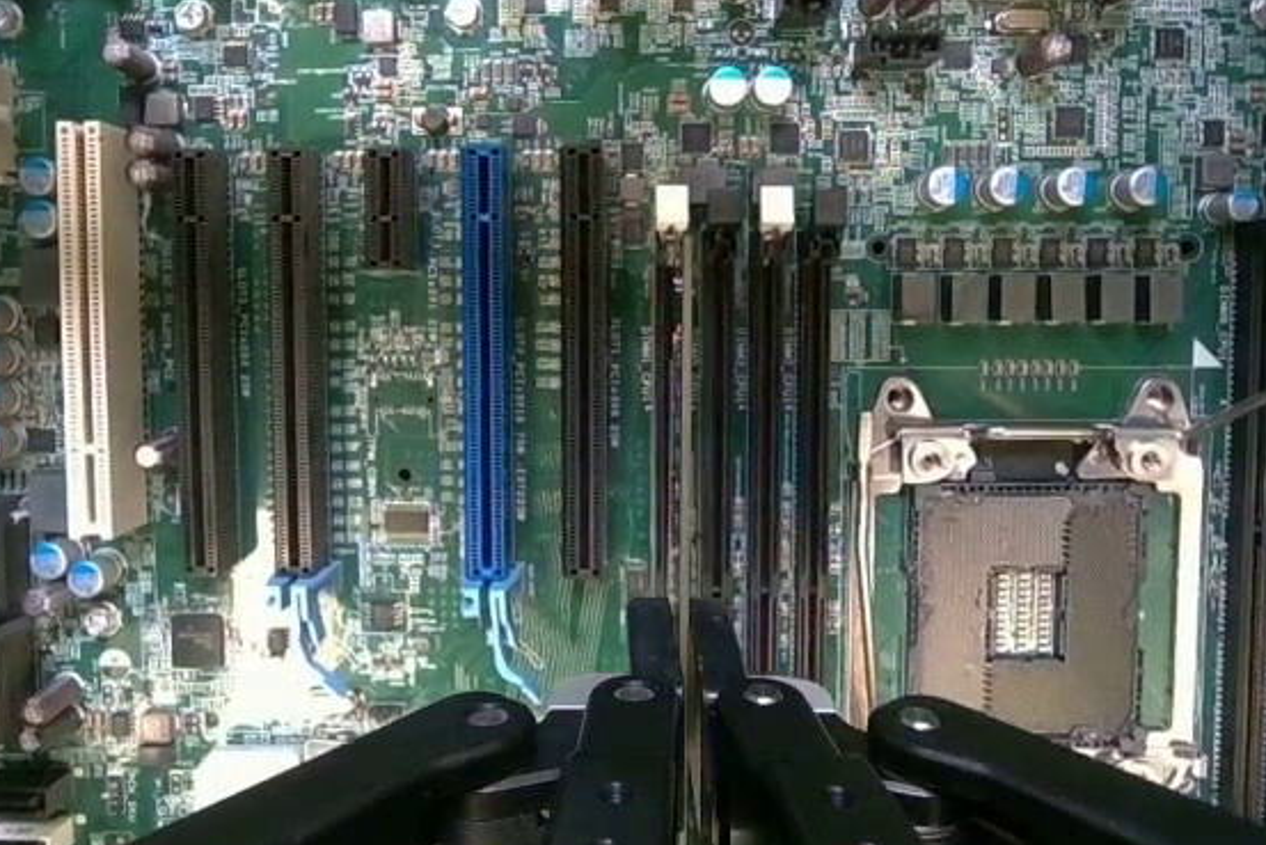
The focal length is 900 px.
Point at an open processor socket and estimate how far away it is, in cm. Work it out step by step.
Location: (1029, 582)
Endpoints: (857, 582), (1200, 582)
Apparent size = 1200 - 857 = 343 px
Actual size ≈ 7.6 cm
Depth = focal length * actual size / apparent size = 900 * 7.6 / 343 = 19.9 cm
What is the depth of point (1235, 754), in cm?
19.5
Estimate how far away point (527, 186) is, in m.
0.194
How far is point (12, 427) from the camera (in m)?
0.196
